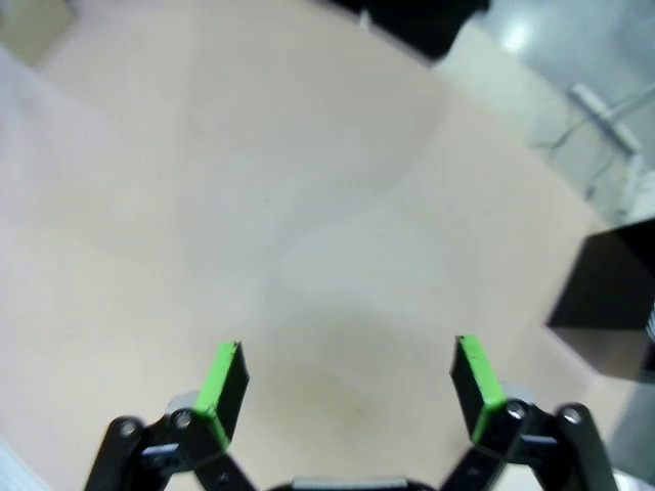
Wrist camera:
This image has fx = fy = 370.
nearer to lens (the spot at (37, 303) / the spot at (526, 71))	spot at (37, 303)
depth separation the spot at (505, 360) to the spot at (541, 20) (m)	1.137
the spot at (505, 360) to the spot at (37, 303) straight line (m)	0.471
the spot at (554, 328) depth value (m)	0.319
